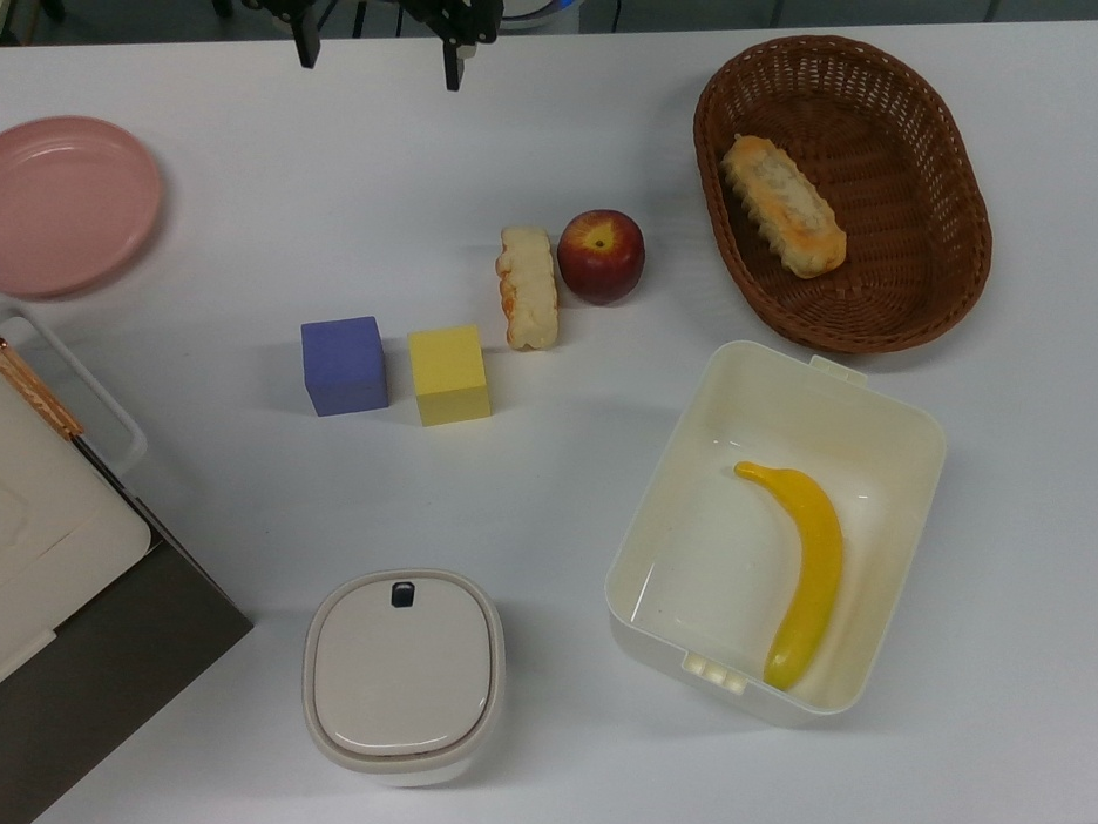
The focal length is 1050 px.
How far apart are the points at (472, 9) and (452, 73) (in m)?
0.06
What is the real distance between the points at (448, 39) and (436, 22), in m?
0.01
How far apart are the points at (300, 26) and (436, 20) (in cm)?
8.9
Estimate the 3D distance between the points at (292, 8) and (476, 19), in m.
0.11
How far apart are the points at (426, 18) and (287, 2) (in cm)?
8.5
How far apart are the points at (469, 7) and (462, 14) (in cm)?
2.6
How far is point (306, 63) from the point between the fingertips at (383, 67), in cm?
4.7
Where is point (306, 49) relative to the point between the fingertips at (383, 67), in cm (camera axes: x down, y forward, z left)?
-0.5, -1.6, 4.4
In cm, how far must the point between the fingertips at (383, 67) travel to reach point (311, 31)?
4.7
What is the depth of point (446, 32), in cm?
61.2
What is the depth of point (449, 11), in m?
0.62
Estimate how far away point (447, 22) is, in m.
0.61
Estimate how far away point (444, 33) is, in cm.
61.4
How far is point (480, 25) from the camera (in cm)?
60.4
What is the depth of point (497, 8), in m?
0.62
